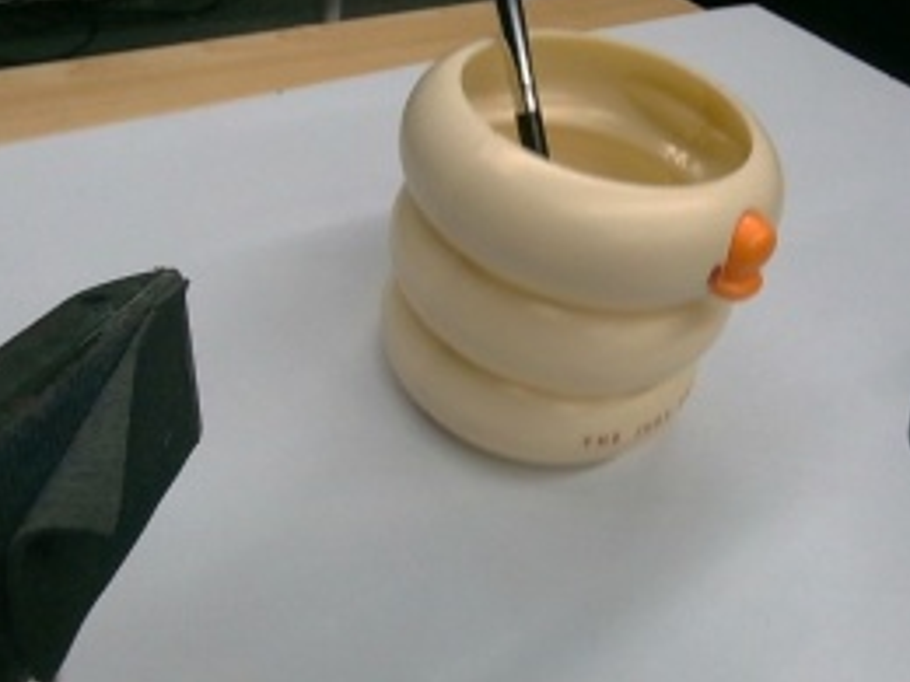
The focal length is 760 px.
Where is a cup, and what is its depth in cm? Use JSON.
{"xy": [582, 257], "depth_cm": 17.0}
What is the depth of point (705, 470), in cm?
23.7
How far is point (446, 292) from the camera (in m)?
0.196
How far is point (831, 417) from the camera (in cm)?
26.3
